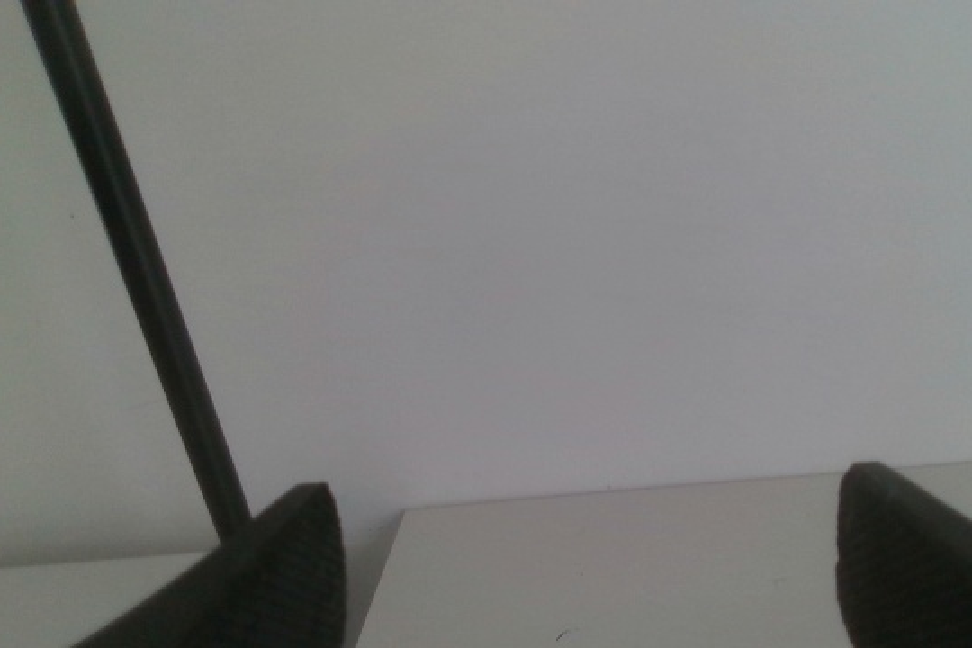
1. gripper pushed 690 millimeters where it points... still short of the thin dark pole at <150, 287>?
no
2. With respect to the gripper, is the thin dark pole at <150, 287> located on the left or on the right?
In this image, the thin dark pole at <150, 287> sits on the gripper's left.
